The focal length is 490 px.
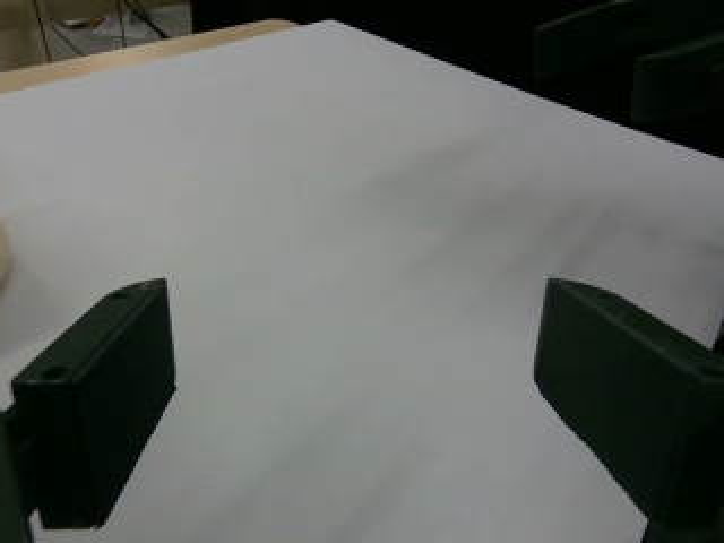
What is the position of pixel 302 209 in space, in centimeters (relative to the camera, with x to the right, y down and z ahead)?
(-4.1, -4.2, 32.7)

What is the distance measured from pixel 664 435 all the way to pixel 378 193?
0.973 feet

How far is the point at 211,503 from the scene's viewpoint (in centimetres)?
17.7

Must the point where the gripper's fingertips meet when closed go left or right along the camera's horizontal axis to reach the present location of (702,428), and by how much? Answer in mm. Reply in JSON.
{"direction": "right", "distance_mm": 47}

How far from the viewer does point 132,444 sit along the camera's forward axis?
0.076m

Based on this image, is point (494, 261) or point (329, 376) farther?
point (494, 261)

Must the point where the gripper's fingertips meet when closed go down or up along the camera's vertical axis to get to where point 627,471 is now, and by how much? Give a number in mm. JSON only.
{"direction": "down", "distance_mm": 24}

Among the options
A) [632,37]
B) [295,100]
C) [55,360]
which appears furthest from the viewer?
[295,100]

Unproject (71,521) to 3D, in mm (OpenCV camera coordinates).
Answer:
(-42, 36, 66)

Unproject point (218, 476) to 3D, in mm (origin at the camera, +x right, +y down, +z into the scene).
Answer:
(-56, 79, 184)

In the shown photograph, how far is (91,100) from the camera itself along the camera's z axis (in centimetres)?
39.2

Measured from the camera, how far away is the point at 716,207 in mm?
411

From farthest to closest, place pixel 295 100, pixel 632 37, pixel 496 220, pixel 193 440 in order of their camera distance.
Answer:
pixel 295 100 > pixel 496 220 > pixel 632 37 > pixel 193 440

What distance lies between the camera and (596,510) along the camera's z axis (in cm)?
20.6

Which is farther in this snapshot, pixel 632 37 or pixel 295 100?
pixel 295 100

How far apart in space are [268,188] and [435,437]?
203 mm

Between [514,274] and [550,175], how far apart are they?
144 millimetres

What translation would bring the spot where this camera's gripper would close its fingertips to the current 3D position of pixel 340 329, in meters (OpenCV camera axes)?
(-0.011, 0.022, 0.140)

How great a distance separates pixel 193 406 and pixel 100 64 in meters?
0.423

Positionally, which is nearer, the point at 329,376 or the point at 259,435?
the point at 259,435

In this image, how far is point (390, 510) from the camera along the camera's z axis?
0.621 ft

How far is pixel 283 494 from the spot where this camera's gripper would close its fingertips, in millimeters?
109

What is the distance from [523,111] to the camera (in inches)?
20.22

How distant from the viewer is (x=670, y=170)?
0.454 m

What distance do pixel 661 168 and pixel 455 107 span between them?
0.621 feet

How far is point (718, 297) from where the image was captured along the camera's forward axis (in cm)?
32.6

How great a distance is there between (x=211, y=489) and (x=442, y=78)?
50.6 cm
